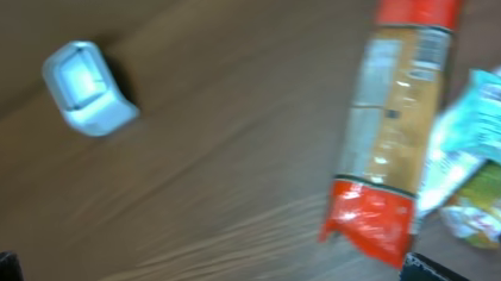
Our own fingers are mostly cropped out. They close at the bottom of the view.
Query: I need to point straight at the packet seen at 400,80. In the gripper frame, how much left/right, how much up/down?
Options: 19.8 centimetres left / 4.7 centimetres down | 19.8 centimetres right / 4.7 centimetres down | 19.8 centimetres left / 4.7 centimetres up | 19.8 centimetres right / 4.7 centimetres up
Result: 19.8 centimetres right / 4.7 centimetres down
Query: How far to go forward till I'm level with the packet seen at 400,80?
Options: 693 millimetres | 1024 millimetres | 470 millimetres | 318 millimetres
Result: 318 millimetres
